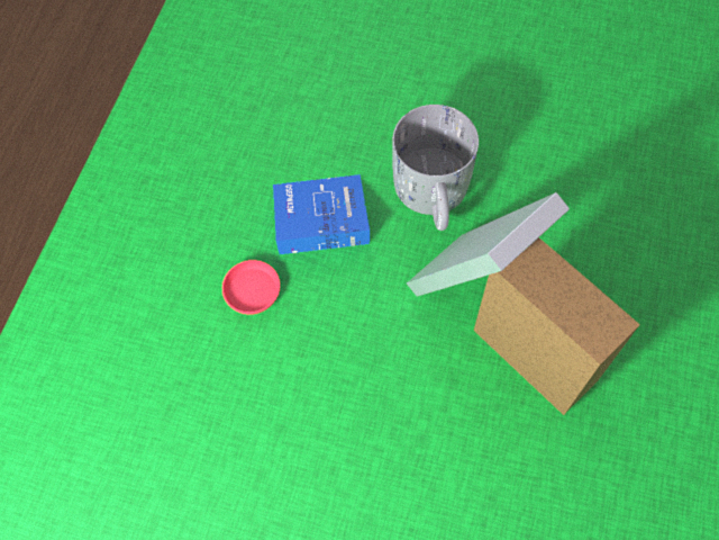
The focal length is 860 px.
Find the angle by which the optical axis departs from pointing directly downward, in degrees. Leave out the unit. 25
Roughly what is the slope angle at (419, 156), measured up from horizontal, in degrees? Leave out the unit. 1
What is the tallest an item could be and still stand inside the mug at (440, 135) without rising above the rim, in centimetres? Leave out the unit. 6.6
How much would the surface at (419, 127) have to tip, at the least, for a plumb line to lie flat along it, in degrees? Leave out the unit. 1
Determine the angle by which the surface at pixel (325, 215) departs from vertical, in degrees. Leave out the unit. 70
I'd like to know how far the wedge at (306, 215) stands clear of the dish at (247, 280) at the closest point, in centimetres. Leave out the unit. 1.8
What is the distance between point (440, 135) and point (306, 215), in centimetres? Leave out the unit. 15.0
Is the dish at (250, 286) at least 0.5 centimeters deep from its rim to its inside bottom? Yes.
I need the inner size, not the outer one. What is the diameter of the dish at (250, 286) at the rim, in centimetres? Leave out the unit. 4.9
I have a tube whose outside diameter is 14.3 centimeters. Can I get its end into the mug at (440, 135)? No.
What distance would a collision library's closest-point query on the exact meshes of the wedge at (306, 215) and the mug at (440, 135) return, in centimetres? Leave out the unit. 3.1
